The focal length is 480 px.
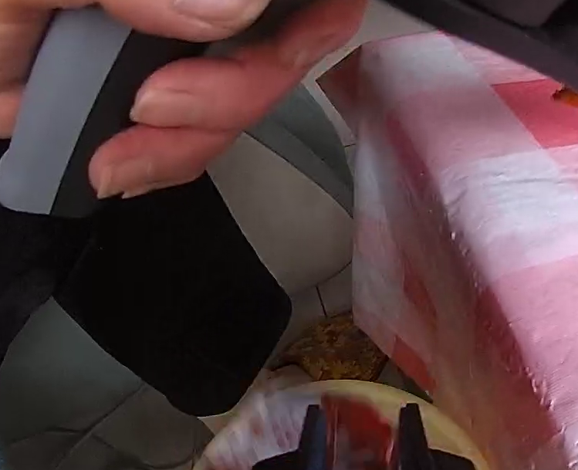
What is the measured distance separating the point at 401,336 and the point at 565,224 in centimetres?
23.9

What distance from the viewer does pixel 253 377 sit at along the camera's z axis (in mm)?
390

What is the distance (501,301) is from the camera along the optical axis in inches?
5.70

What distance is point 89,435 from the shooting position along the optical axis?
60.7cm

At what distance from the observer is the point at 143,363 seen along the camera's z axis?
14.00 inches

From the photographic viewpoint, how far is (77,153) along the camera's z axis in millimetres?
105

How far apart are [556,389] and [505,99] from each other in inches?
5.89

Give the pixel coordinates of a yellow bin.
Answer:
[225,459]

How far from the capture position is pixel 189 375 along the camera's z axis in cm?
35.7

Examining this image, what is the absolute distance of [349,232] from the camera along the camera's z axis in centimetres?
57.2

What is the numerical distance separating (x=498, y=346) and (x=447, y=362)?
0.150 meters

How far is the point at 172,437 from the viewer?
591 mm

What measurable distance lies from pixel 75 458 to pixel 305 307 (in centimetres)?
40.4

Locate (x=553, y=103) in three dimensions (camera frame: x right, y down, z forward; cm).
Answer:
(12.8, -7.1, 20.6)

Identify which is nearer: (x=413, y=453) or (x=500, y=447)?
(x=413, y=453)

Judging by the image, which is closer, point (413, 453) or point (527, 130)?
point (413, 453)

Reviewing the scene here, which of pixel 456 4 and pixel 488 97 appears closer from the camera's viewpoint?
pixel 456 4

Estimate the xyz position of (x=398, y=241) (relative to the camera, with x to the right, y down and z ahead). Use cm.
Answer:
(7.1, 0.3, 30.5)
